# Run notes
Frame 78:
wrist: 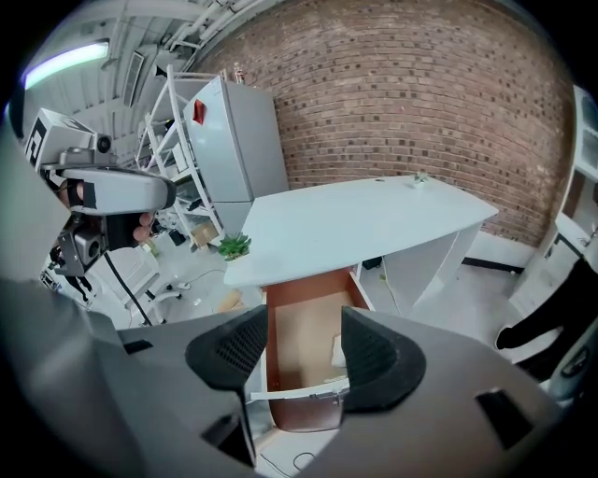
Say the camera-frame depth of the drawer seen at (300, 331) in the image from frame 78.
41.2 centimeters
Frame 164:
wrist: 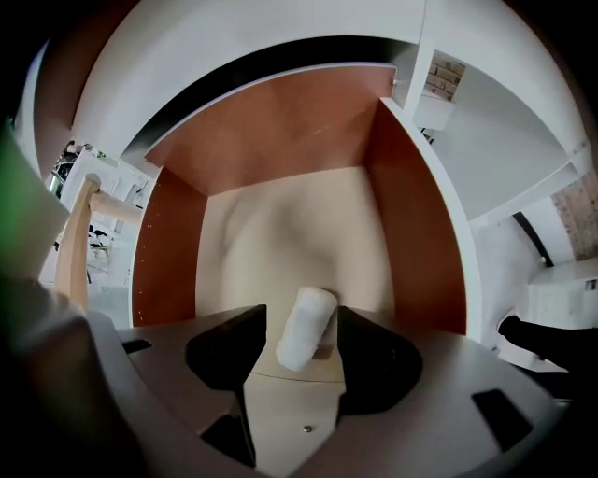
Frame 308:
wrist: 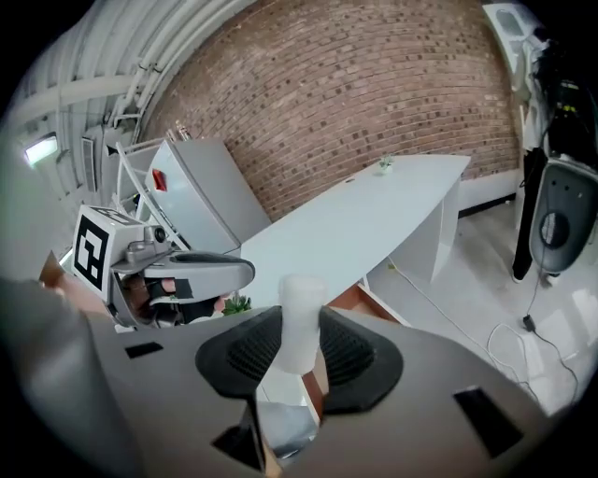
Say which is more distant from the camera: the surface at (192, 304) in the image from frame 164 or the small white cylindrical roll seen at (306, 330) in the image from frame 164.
The surface at (192, 304) in the image from frame 164
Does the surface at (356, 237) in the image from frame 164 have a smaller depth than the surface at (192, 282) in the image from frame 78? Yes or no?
Yes
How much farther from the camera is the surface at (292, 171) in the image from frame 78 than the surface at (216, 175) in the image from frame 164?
116.0 centimeters
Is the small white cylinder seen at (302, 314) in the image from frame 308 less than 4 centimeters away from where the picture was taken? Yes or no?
No
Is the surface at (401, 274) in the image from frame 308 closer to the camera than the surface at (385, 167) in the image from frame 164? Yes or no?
No
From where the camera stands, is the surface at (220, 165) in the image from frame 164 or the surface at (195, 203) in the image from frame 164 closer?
The surface at (220, 165) in the image from frame 164
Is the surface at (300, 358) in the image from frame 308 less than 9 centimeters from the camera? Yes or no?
No
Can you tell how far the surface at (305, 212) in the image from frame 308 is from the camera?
73.4 centimeters
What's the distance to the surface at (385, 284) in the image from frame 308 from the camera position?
102.6 centimeters
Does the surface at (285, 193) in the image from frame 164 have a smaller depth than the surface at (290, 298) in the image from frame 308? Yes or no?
No
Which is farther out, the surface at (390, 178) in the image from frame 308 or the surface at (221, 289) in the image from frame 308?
The surface at (390, 178) in the image from frame 308
